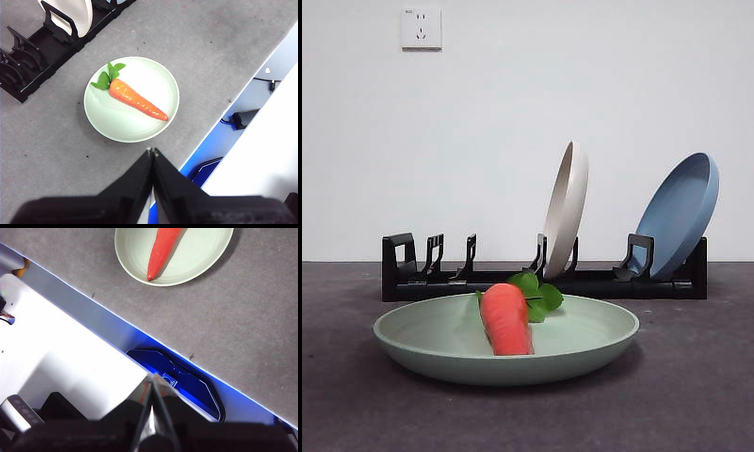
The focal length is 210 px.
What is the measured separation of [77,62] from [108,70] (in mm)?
93

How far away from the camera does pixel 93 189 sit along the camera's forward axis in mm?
399

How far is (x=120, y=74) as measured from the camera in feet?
1.59

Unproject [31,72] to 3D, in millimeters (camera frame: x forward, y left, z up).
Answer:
(481, 272, 90)

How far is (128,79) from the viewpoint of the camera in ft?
1.58

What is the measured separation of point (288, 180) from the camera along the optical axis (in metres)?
0.38

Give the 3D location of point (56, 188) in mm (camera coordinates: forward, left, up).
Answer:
(400, 181, -144)

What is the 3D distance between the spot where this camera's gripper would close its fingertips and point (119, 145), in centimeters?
30.8

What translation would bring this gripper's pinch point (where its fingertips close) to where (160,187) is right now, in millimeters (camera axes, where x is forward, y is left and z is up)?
(-38, -4, -7)

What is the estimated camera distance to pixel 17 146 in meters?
0.43

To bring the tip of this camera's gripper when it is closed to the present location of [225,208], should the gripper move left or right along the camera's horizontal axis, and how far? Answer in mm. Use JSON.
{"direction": "right", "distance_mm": 18}

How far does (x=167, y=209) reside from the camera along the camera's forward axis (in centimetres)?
8.1

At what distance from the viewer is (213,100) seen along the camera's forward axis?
1.520 ft

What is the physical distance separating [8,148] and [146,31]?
40.9cm

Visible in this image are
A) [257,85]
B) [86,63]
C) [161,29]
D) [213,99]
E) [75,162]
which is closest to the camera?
[75,162]

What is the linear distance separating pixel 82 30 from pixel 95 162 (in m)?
0.30

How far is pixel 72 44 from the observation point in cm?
50.7

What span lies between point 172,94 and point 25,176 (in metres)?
0.34

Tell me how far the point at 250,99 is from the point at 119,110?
1.15m

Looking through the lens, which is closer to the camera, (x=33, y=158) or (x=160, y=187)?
(x=160, y=187)

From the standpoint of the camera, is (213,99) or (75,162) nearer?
(75,162)

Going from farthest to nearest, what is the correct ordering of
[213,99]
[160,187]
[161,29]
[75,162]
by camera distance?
[161,29] > [213,99] > [75,162] > [160,187]

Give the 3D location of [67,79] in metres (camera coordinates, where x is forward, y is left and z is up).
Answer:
(0.495, 0.198, 0.076)

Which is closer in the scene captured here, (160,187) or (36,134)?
(160,187)

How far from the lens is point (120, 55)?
51.8 cm

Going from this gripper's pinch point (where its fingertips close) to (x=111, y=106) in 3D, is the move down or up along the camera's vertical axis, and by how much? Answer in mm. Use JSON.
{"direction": "up", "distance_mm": 39}

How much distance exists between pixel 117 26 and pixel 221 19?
0.27 meters
